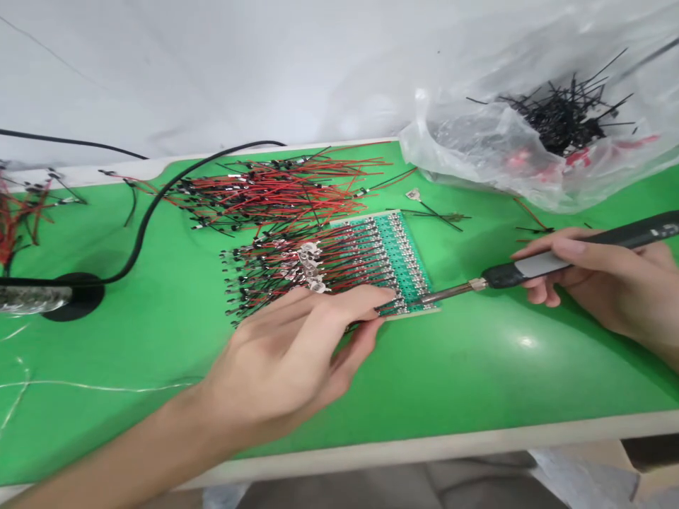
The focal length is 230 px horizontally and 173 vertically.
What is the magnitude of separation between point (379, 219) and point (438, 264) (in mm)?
80

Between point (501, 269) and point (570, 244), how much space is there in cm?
4.4

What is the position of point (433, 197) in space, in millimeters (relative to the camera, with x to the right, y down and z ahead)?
(99, -79, 229)

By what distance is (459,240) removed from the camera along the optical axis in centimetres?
21.2

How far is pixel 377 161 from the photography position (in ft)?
0.788

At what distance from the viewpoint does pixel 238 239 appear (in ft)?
0.746

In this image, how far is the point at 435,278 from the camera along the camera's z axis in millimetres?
204

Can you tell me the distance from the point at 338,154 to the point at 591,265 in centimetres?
25.0

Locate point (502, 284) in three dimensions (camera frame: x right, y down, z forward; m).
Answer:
(0.117, 0.029, 0.154)

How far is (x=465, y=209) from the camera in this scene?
8.65 inches

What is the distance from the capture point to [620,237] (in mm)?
135

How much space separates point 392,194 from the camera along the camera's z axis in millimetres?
232

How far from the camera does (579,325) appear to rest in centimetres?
18.1

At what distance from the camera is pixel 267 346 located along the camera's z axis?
106 mm

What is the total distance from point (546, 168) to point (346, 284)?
202 millimetres

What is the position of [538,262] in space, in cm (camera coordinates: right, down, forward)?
(13.8, 0.7, 14.6)
